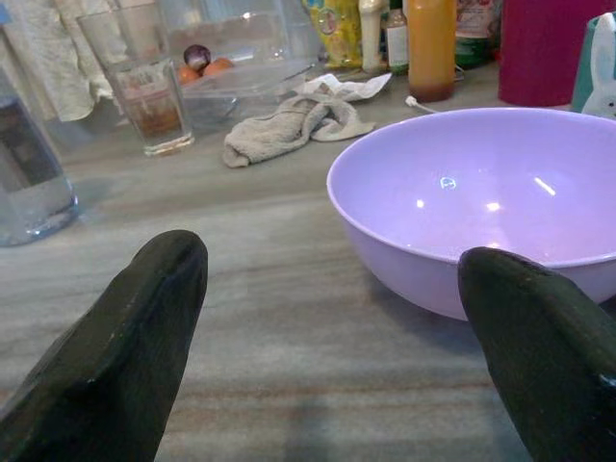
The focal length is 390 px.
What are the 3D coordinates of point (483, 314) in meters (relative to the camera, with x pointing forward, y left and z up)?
(0.090, -0.040, -0.019)

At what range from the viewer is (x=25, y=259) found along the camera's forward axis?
29.9 cm

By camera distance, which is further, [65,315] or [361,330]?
[65,315]

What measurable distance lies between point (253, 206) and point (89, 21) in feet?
0.804

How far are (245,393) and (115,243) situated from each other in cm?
18.5

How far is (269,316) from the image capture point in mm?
202

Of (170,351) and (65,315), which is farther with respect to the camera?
(65,315)

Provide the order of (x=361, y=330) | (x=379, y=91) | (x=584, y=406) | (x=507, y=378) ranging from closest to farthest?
(x=584, y=406), (x=507, y=378), (x=361, y=330), (x=379, y=91)

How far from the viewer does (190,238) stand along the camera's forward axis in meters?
0.090

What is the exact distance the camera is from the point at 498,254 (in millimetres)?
88

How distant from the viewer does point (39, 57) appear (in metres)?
0.712

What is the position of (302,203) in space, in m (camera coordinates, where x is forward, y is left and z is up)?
(0.295, 0.007, 0.020)

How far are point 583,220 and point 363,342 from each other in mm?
117

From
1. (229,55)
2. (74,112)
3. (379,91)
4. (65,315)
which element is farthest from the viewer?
(74,112)

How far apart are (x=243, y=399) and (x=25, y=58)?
2.811ft

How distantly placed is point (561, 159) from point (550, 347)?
0.167 meters

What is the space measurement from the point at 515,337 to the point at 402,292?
3.17 inches

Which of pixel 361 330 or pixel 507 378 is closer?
pixel 507 378

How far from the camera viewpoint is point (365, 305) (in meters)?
0.197

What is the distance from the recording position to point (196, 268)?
3.53 inches

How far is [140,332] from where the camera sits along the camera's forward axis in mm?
63

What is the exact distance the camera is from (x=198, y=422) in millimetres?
160

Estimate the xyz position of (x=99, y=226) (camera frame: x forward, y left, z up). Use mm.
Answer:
(324, 177, 3)
